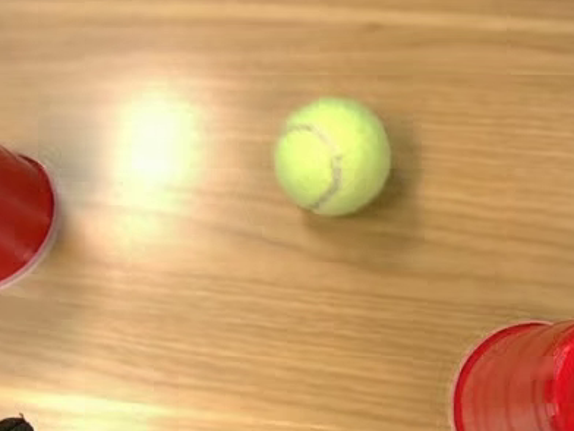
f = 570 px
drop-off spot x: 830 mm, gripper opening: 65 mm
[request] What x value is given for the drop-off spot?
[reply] 830 mm
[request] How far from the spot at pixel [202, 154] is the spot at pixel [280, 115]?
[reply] roughly 5.7cm
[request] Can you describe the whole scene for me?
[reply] A fuzzy yellow-green tennis ball rests on a light brown wood-grain surface. Parts of two red cups show at the left edge and the lower right corner. A bright patch of light reflects off the surface to the left of the ball.
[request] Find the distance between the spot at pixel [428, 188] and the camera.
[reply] roughly 34.5cm
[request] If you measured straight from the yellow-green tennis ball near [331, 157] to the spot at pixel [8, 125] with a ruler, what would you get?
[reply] roughly 24.0cm
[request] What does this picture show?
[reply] It shows a tennis ball on a wood-grain surface with two red cups partly in view at the edges.
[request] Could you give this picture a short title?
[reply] Ball and cups on wood
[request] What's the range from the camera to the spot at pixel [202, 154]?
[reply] roughly 37.1cm
